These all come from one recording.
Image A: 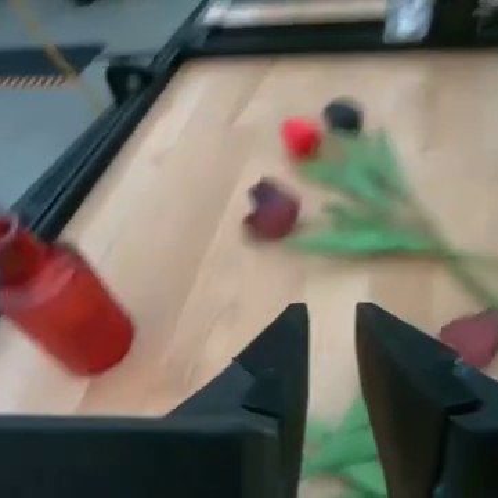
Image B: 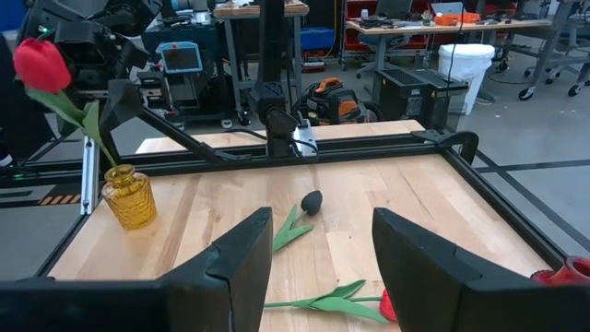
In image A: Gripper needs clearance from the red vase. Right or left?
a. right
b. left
a
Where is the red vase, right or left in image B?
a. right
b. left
a
